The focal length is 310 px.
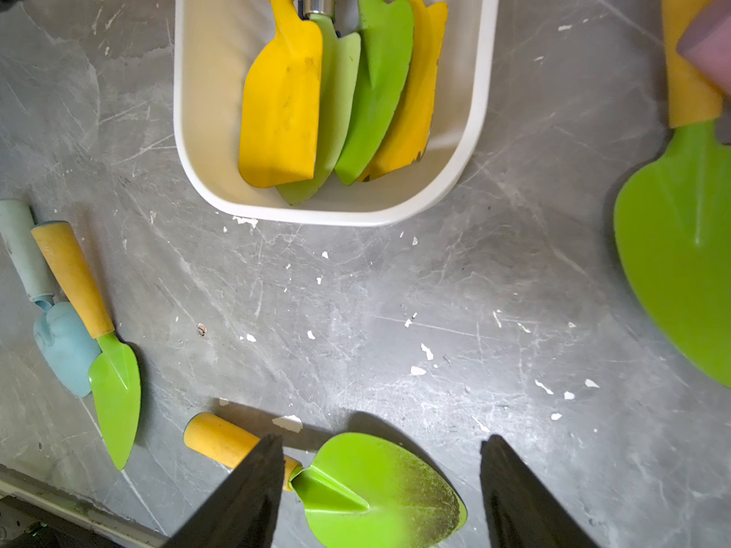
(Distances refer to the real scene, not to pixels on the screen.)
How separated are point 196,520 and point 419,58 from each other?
0.190m

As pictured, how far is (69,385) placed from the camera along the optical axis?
315mm

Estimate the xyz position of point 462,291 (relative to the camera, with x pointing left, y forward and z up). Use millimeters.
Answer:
(-59, 187, -10)

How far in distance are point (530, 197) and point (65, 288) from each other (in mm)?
377

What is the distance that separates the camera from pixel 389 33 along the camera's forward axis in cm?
16.9

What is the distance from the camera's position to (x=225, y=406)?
257 mm

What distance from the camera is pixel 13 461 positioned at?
0.375 m

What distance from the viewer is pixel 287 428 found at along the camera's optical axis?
236 mm

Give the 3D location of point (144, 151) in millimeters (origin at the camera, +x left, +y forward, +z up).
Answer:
(193, 273, 100)

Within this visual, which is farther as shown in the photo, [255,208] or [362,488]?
[362,488]

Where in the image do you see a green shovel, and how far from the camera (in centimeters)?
(379,489), 19.2 centimeters

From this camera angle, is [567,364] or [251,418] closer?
[567,364]

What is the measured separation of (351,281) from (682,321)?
0.572 feet

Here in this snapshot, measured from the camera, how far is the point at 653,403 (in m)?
0.157

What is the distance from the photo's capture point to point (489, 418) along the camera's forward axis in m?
0.185

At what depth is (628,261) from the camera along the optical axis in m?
0.150

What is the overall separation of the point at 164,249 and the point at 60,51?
0.221 meters

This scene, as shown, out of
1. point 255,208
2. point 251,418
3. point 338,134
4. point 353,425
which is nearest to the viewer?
point 255,208
